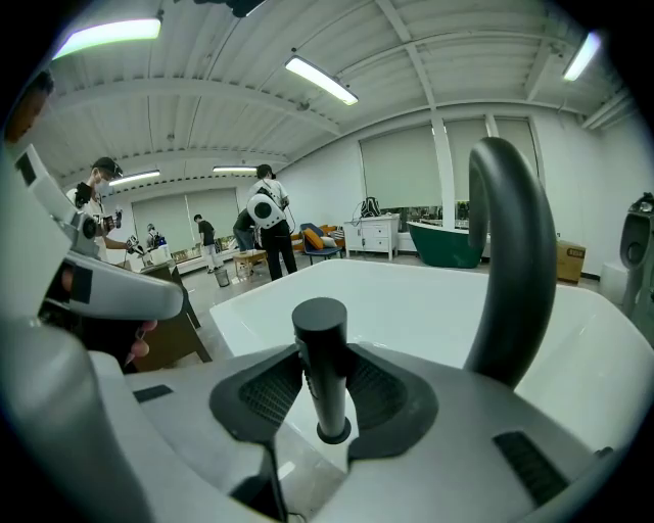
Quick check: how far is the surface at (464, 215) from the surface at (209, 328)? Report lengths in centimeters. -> approx. 393.0 cm
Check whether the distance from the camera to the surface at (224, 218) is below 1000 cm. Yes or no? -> yes
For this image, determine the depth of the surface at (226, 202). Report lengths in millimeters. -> approx. 4233 mm
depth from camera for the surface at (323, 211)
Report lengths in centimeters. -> approx. 391.3 cm
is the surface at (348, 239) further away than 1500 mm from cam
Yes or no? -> yes
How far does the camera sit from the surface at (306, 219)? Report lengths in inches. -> approx. 172.2 in
